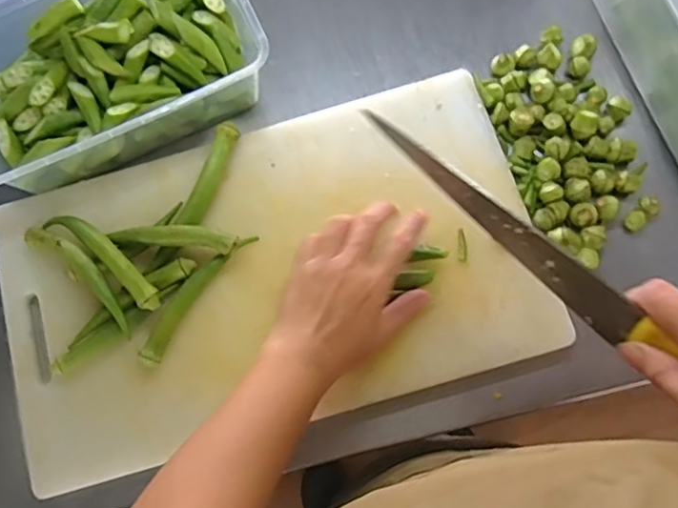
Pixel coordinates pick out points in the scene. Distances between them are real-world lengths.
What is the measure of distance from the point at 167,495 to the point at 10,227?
288 mm

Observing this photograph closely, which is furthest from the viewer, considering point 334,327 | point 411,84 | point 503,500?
point 411,84

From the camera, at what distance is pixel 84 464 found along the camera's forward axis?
1.438 feet

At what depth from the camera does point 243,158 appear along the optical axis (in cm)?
50.8

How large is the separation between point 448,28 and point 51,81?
13.95 inches

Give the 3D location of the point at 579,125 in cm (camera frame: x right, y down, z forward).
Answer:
(19.7, -10.6, 51.4)

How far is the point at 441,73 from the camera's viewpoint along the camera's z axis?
0.535 meters

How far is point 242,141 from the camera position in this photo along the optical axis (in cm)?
51.0

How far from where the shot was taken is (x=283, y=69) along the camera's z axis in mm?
552

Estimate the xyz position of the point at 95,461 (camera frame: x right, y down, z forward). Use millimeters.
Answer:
(-183, 156, 439)

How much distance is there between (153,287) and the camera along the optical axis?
46.5cm

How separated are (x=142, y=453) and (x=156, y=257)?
0.152 m

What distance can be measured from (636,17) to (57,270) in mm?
512

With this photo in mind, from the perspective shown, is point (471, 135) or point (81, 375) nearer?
point (81, 375)

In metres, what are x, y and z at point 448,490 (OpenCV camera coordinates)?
(0.045, 0.099, 0.254)

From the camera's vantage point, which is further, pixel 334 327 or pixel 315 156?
pixel 315 156

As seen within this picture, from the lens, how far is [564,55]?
0.551 meters

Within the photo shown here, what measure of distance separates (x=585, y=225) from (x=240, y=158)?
28.7 centimetres

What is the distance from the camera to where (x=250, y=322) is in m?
0.481

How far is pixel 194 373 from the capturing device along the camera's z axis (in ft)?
1.527

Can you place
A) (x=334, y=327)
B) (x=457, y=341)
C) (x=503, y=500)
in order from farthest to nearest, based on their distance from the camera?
(x=457, y=341) → (x=334, y=327) → (x=503, y=500)

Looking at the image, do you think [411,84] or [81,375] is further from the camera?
[411,84]

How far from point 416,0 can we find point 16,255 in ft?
1.386
